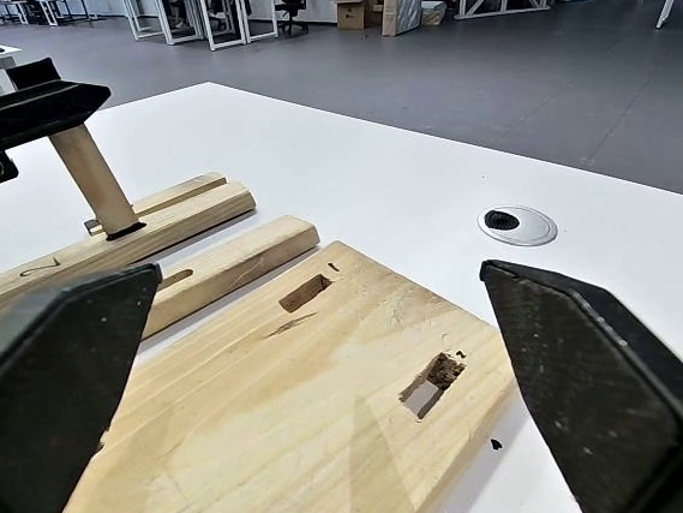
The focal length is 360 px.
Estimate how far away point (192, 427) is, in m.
0.161
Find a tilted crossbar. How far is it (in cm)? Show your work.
Position in the image: (96, 178)
Edges: (80, 189), (111, 171)
Size in pixels = sqrt((111 - 80)**2 + (189 - 171)**2) = 36 px
Actual size ~ 2.5 cm
Depth = focal length * actual size / size in pixels = 360 * 2.5 / 36 = 25.0 cm
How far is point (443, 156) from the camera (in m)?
0.407
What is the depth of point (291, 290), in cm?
22.4
